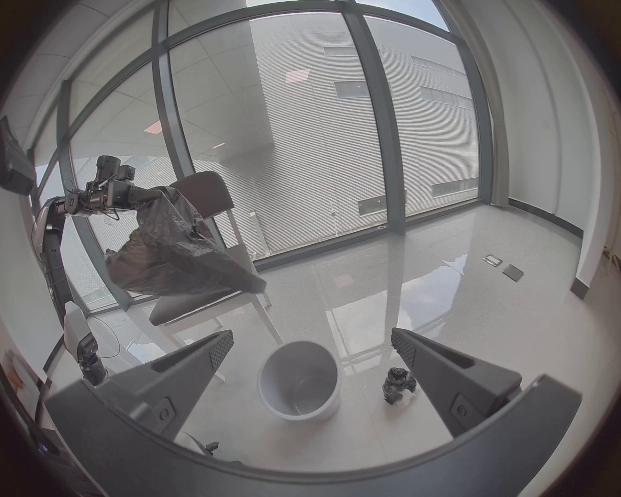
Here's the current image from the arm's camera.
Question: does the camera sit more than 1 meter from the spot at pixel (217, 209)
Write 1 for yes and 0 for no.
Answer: 0

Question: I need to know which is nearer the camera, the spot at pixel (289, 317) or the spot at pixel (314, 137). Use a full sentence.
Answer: Measured from the camera, the closer of the spot at pixel (289, 317) and the spot at pixel (314, 137) is the spot at pixel (289, 317).

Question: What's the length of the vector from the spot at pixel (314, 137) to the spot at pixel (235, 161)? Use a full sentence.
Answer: The spot at pixel (314, 137) and the spot at pixel (235, 161) are 0.585 meters apart.

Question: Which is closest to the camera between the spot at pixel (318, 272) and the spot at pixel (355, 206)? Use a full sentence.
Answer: Between the spot at pixel (318, 272) and the spot at pixel (355, 206), the one more in the foreground is the spot at pixel (318, 272).

